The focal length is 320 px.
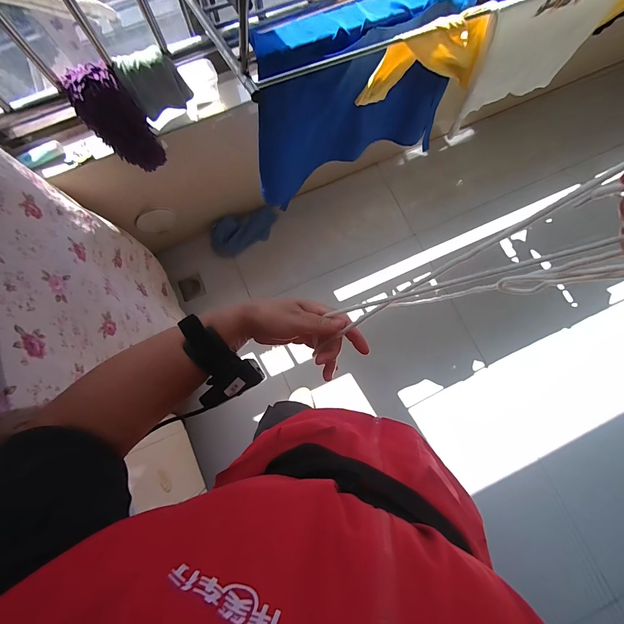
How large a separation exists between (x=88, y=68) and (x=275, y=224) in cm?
76.4

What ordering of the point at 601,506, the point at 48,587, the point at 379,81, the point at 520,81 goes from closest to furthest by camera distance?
the point at 48,587 < the point at 379,81 < the point at 520,81 < the point at 601,506

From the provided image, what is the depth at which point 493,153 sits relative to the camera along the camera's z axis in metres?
1.521

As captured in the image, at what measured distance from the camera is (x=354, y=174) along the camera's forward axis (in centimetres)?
145.0

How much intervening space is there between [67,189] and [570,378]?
181.9cm

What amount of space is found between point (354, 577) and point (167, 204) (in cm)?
128.6

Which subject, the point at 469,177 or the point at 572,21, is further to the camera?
the point at 469,177

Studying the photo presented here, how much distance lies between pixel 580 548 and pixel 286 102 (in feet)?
6.120

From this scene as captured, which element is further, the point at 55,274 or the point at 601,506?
the point at 601,506

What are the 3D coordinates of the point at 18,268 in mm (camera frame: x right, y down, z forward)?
(-555, -82, 605)

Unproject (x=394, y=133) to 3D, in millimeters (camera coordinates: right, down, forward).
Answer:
(235, -504, 905)

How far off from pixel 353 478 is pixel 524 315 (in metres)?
1.294

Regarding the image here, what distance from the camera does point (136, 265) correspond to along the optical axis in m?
1.049

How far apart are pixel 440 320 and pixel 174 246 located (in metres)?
1.132

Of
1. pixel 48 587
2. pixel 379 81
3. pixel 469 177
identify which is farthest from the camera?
pixel 469 177

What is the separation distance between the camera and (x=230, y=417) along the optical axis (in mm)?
1223

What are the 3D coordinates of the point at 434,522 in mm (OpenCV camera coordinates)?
(118, 204, 310)

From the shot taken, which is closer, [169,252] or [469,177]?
[169,252]

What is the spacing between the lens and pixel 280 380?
1298 mm

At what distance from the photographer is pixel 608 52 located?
1.525m

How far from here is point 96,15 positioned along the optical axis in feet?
2.699

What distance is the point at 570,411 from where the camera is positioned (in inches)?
47.88

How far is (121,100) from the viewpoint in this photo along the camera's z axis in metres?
0.753
